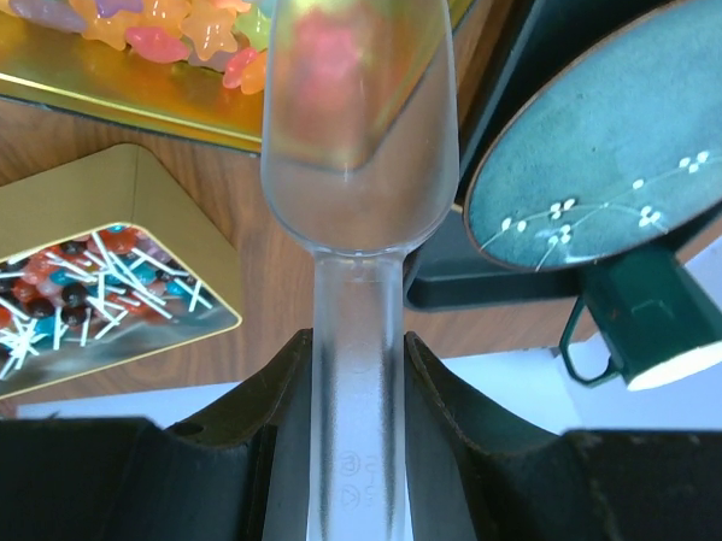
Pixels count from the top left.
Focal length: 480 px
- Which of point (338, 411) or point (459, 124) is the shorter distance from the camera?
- point (338, 411)
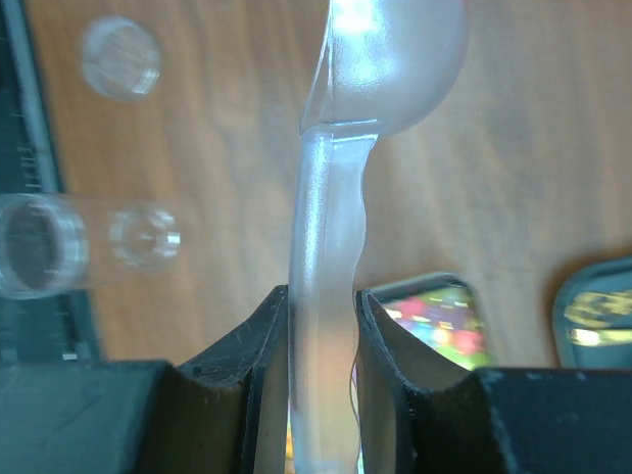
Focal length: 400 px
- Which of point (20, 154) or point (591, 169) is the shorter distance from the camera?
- point (591, 169)
